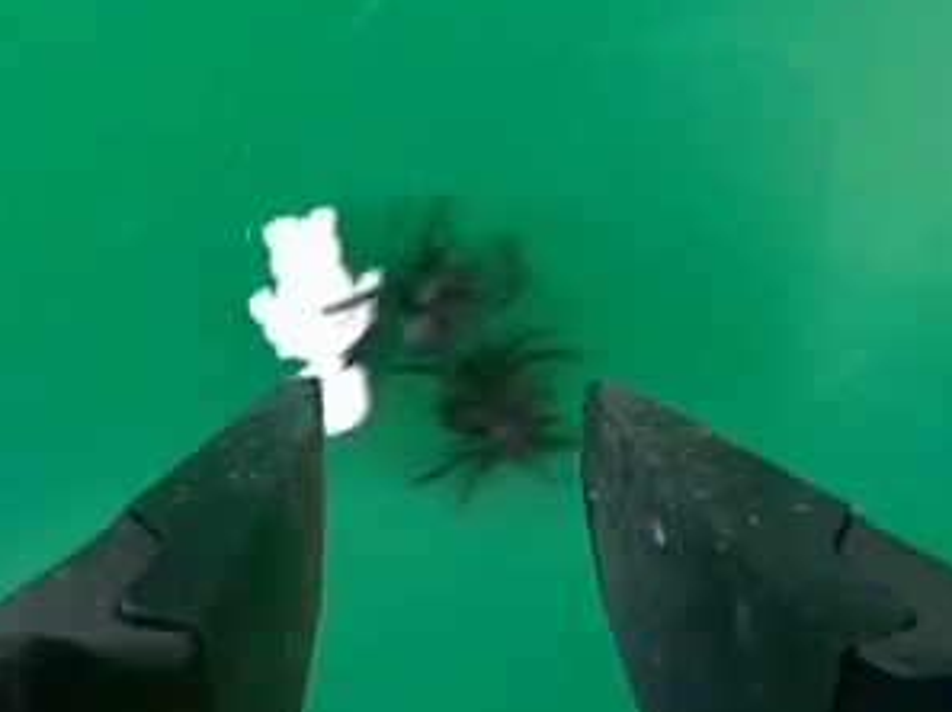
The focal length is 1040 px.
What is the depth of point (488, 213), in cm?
17.3
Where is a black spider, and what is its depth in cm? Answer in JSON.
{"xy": [498, 415], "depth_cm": 17.5}
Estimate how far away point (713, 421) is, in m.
0.17
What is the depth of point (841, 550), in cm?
6.9
